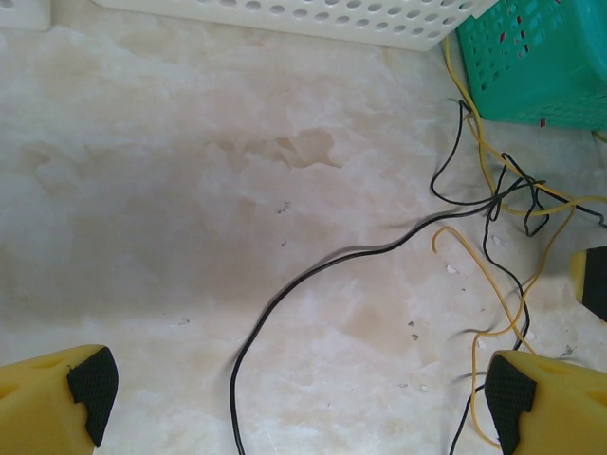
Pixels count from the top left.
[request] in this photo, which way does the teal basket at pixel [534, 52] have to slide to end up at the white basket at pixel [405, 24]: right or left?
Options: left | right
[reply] left
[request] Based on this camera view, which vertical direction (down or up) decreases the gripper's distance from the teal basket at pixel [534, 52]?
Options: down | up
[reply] up
